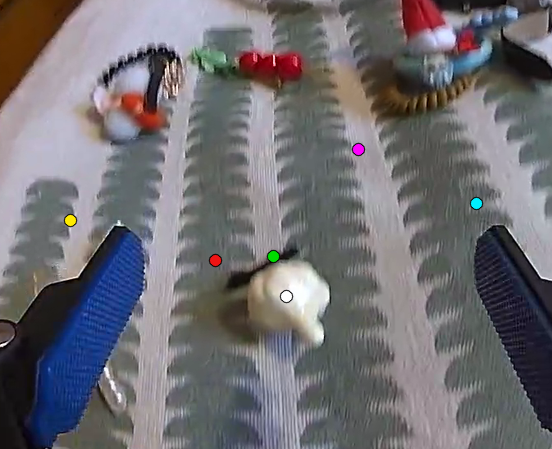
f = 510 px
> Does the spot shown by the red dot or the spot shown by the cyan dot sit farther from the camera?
I think the spot shown by the red dot.
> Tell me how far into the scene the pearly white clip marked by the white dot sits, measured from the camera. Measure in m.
I'd estimate 0.212 m.
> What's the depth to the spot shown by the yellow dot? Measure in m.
0.316 m.
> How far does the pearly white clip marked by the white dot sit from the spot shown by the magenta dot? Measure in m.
0.108 m
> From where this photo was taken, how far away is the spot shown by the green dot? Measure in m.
The spot shown by the green dot sits about 0.257 m away.
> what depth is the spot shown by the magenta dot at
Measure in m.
The camera is 0.281 m from the spot shown by the magenta dot.
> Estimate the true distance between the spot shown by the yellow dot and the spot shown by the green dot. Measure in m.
Best guess: 0.147 m.
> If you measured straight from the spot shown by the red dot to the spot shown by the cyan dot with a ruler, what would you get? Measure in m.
My estimate is 0.137 m.
